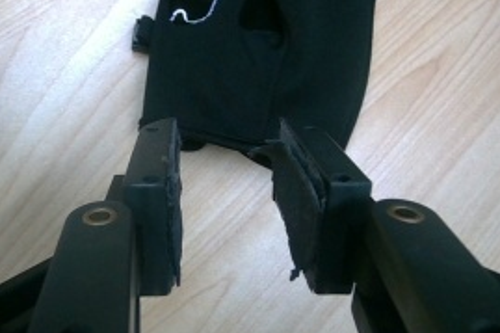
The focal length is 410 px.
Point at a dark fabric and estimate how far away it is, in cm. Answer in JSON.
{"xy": [259, 39], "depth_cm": 17.0}
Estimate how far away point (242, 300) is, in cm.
16.4
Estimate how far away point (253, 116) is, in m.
0.165
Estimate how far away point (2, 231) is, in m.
0.156
